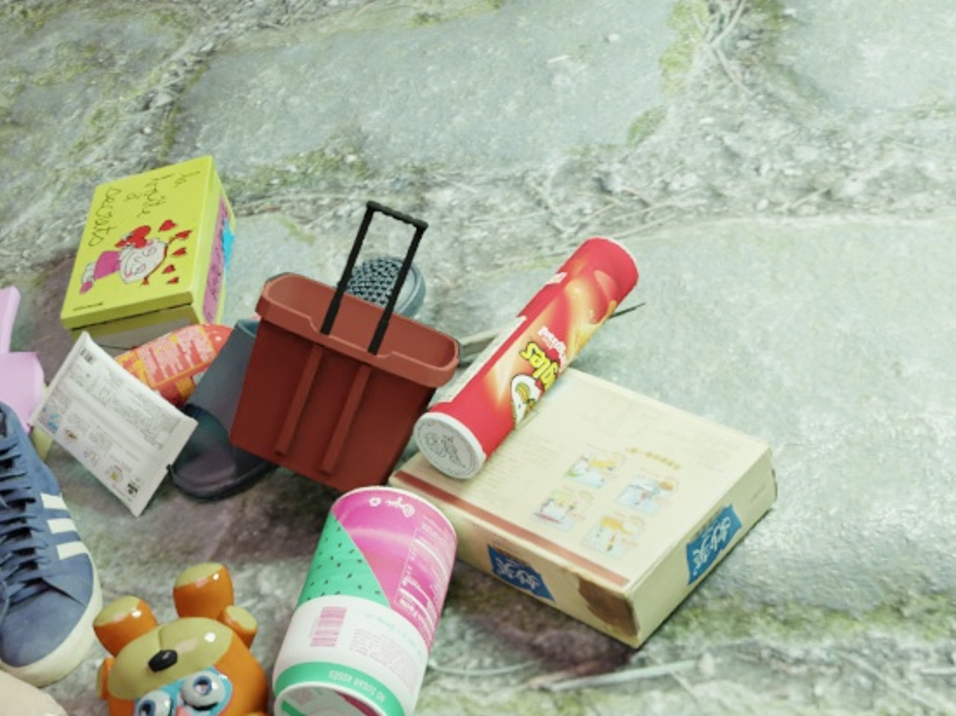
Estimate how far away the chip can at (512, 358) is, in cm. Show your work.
Opposite edges: (627, 250), (431, 464)
Physical span across the view ≈ 20.1 cm
Span in pixels = √((627 − 431)² + (464 − 250)²) = 290 px
Focal length ≈ 1590 px
Distance from the camera = focal length × physical span ÷ span in pixels = 1590 × 20.1 ÷ 290 = 110.2 cm
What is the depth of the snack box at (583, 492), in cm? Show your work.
Opposite edges: (415, 455), (694, 590)
Physical span across the view ≈ 20.6 cm
Span in pixels = √((694 − 415)² + (590 − 455)²) = 310 px
Distance from the camera = focal length × physical span ÷ span in pixels = 1590 × 20.6 ÷ 310 = 105.7 cm
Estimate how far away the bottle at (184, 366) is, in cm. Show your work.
Opposite edges: (137, 378), (256, 323)
Physical span across the view ≈ 10.7 cm
Span in pixels = √((256 − 137)² + (378 − 323)²) = 131 px
Distance from the camera = focal length × physical span ÷ span in pixels = 1590 × 10.7 ÷ 131 = 129.9 cm
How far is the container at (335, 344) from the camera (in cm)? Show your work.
Opposite edges: (411, 215), (300, 475)
Physical span across the view ≈ 19.7 cm
Span in pixels = √((411 − 300)² + (475 − 215)²) = 283 px
Distance from the camera = focal length × physical span ÷ span in pixels = 1590 × 19.7 ÷ 283 = 110.7 cm
